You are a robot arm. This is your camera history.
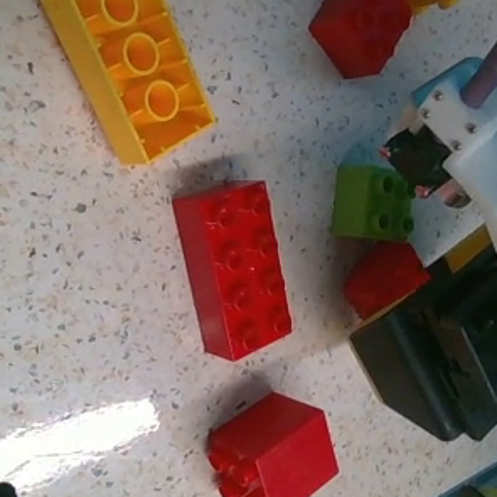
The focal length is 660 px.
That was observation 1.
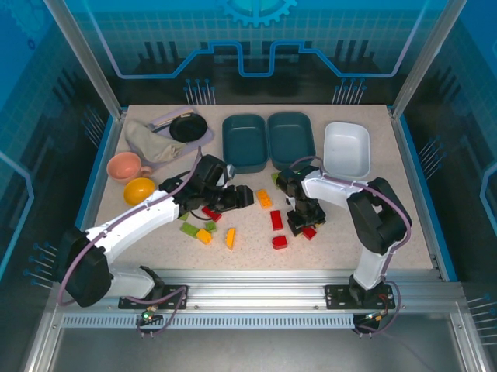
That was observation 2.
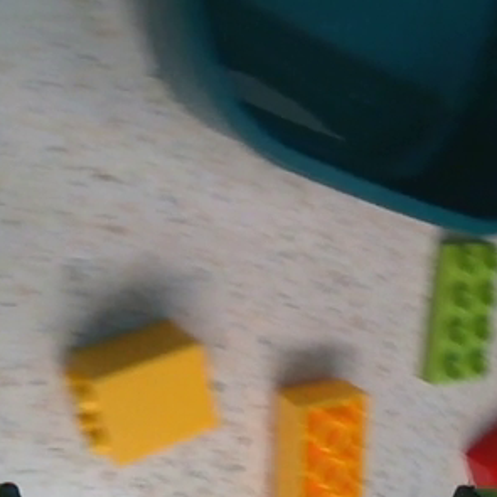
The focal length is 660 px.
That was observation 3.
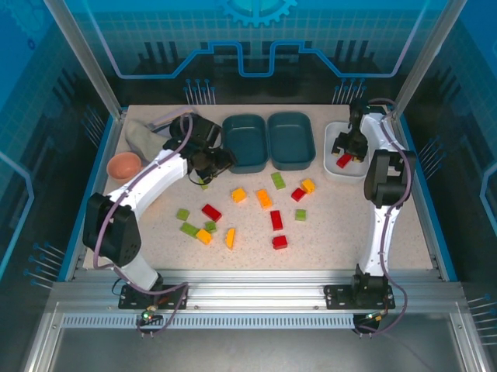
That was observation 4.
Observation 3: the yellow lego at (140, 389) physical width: 4.4 centimeters
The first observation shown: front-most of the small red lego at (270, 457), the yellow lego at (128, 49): the yellow lego
